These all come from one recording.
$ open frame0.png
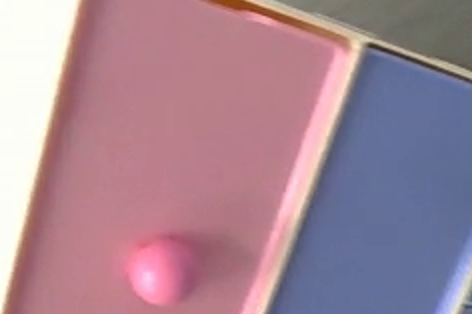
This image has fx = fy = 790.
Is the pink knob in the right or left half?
left
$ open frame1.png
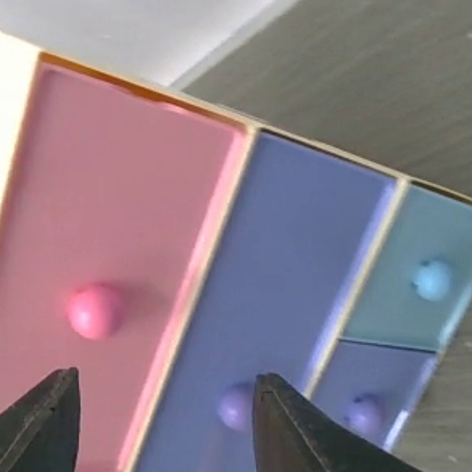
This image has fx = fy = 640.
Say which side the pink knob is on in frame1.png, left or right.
left
